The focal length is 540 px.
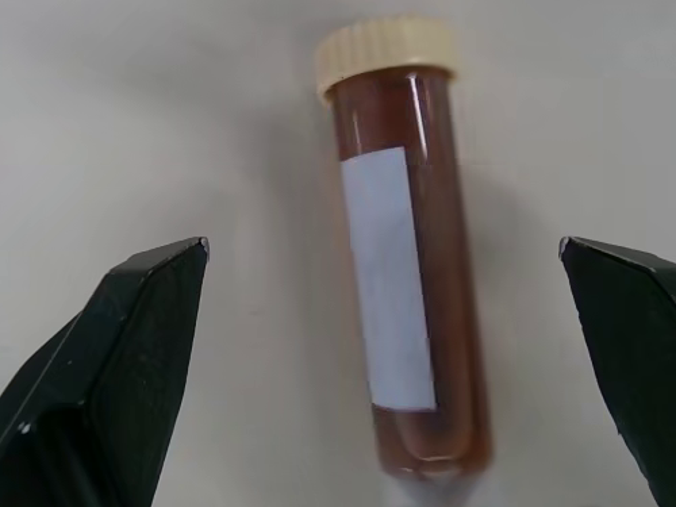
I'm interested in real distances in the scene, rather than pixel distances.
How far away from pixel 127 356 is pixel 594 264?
0.075 m

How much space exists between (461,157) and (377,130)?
0.030 m

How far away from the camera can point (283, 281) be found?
138mm

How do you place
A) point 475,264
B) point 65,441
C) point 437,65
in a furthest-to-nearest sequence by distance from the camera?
point 475,264, point 437,65, point 65,441

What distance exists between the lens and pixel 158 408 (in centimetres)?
7.6

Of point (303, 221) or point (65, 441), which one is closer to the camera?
point (65, 441)

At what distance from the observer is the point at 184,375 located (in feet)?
0.288

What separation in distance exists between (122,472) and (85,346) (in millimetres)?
17

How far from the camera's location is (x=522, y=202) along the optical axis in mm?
133

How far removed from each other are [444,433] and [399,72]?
0.080 meters

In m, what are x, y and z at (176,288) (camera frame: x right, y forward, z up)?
(-0.026, 0.085, -0.006)

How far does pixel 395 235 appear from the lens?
4.56 inches

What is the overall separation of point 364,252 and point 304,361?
0.035m

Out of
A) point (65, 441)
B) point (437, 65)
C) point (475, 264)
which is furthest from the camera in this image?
point (475, 264)

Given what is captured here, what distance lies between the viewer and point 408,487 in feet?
0.444

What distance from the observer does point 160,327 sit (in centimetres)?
7.7

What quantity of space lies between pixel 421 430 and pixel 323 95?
0.081m

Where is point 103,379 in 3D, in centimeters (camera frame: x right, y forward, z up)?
(-2.8, 6.3, -1.5)

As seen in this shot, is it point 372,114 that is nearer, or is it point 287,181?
point 372,114

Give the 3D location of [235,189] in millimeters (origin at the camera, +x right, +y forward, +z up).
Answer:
(-27, 140, 17)

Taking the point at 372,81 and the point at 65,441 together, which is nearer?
the point at 65,441

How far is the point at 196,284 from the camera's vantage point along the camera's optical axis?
0.096 meters

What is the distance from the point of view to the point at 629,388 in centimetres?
8.2
